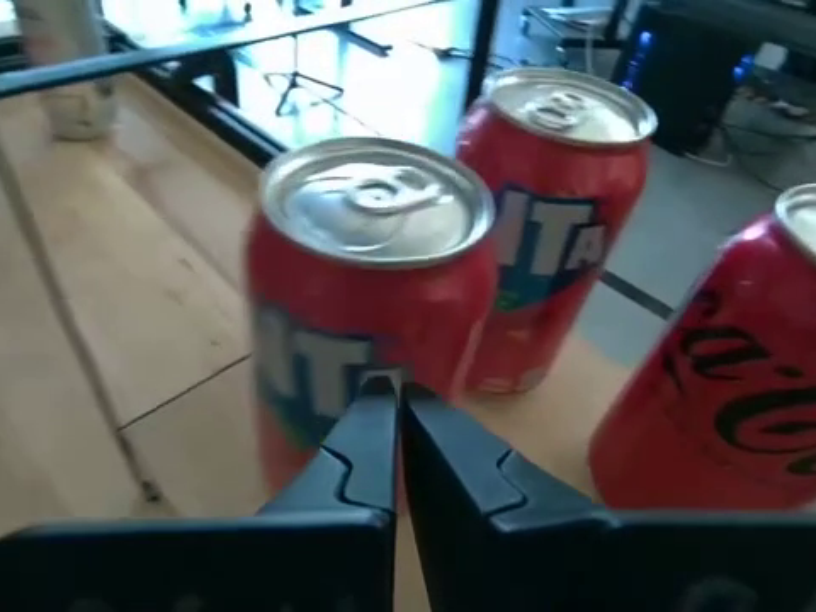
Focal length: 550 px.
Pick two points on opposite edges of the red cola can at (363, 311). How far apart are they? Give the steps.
Actual size ≈ 5.8 cm
Endpoints: (251, 315), (489, 308)
Size in pixels = √((489 − 251)² + (315 − 308)²) = 238 px
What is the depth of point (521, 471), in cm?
6.8
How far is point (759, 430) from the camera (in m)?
0.148
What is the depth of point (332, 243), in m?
0.118
